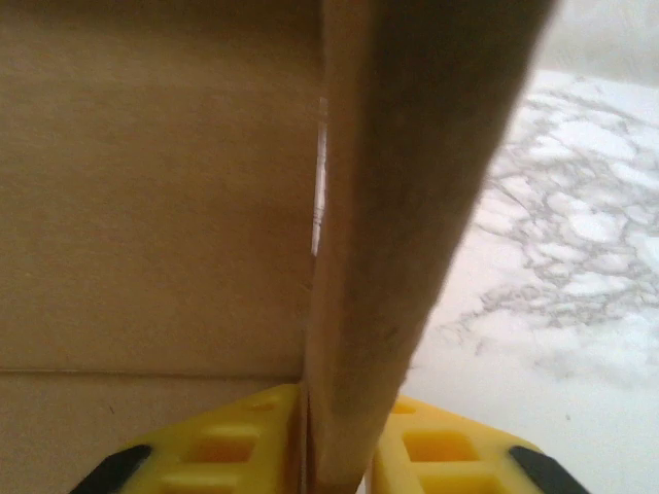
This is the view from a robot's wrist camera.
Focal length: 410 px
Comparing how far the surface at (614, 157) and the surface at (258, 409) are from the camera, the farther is the surface at (614, 157).
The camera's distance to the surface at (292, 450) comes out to 2.8 in.
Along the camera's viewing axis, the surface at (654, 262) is 8.5 in out.
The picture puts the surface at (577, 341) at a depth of 7.0 in.
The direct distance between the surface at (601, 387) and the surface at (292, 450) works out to 6.0 in.
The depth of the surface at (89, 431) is 5.2 in.
